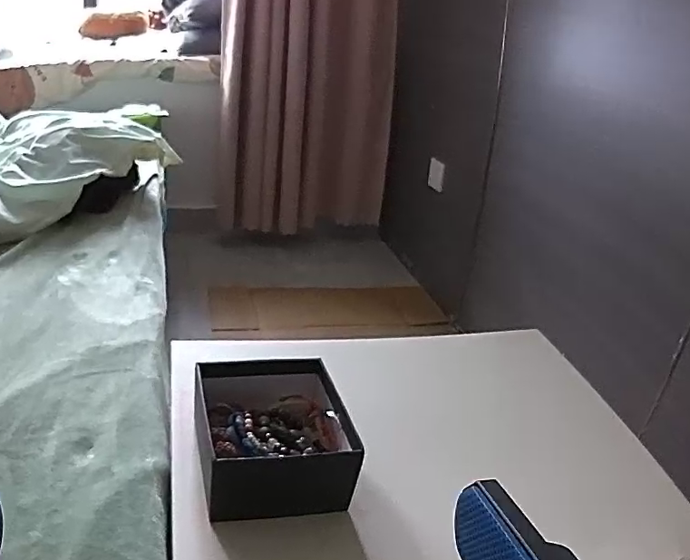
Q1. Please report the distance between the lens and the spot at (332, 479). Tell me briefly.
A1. About 0.35 m.

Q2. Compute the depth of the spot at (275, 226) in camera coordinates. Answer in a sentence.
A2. It's about 1.90 m away.

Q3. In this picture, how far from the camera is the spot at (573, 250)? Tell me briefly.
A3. Maybe 1.07 m.

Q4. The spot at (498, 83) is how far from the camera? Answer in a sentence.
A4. The spot at (498, 83) sits about 1.29 m away.

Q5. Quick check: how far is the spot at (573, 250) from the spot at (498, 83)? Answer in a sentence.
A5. It's about 0.48 m.

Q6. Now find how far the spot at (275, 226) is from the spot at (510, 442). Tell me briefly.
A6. Straight line: 1.52 m.

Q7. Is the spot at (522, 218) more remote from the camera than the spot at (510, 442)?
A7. yes

